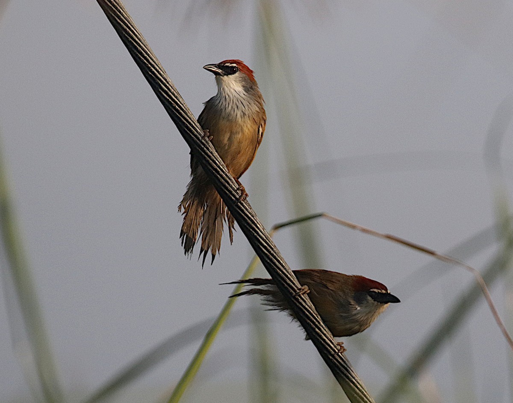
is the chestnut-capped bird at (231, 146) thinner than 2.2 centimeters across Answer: no
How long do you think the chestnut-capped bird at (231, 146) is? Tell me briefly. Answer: 15.2 centimeters or so.
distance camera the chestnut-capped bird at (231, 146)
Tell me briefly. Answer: Around 58.6 centimeters.
